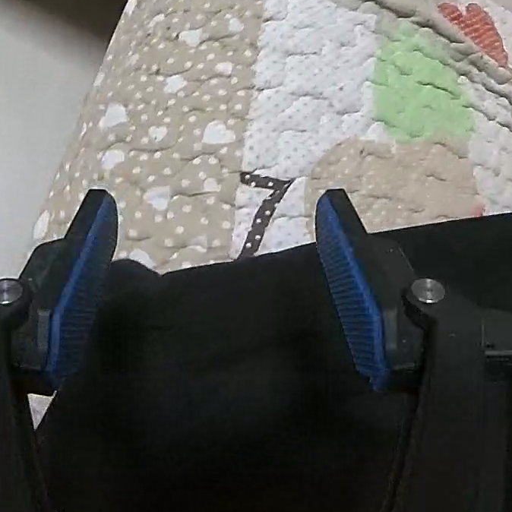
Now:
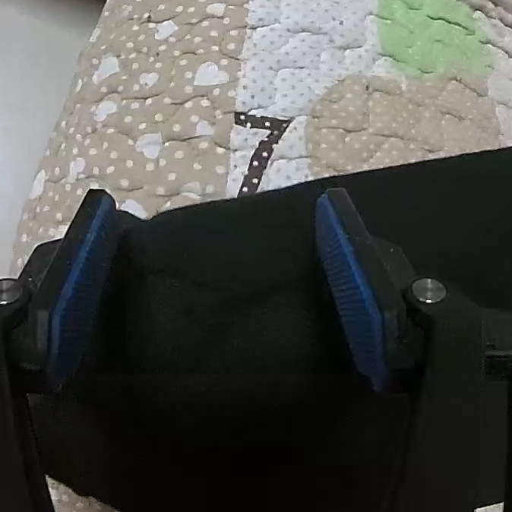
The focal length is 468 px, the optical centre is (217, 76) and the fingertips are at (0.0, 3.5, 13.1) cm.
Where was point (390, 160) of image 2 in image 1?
[379, 220]
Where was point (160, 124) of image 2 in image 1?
[168, 178]
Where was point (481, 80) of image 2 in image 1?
[463, 143]
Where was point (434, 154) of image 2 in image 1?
[417, 214]
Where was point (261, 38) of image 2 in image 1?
[267, 100]
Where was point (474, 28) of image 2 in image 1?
[458, 93]
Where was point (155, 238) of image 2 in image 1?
[161, 286]
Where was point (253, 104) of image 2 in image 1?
[258, 164]
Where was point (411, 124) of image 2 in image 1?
[399, 185]
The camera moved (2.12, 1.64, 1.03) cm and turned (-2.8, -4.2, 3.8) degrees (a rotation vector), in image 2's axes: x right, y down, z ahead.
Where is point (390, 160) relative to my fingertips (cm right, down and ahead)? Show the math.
Same point in image 1: (379, 220)
Lens distortion: too large to triangulate
Depth ≈ 20.2 cm
Right of the camera ≈ 7.9 cm
Down from the camera ≈ 3.9 cm
From the fingertips = (right, down, depth) − fingertips = (7.9, 3.9, 20.2) − (0.0, 3.5, 13.1) = (7.9, 0.4, 7.1) cm
Would closing now pinch that exact spot? no
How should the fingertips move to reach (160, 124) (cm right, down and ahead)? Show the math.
Same point in image 1: (168, 178)
Lens distortion: small
Corrected for the turn = (168, 178) rotated by (2.8, 4.2, -3.8) degrees = (209, 156)
Disparity in x = 209 − 160 = 49 px
Pixels from centre = 209 − 217 = -8 px
Depth = (focal length × move right − pixels from centre × move ahead) ÷ disparity = (468 × 2.12 − (-8) × 1.03) ÷ 49 = (992.16 − (-8.24)) ÷ 49 = 1000.4 ÷ 49 = 20.4 cm
Right of the camera = (x − centre x) × depth ÷ focal length = (160 − 217) × 20.4 ÷ 468 = -2.5 cm
Down from the camera = (y − centre y) × depth ÷ focal length = (124 − 76) × 20.4 ÷ 468 = 2.1 cm
From the fingertips = (right, down, depth) − fingertips = (-2.5, 2.1, 20.4) − (0.0, 3.5, 13.1) = (-2.5, -1.4, 7.3) cm
Would closing now pinch that exact spot? no
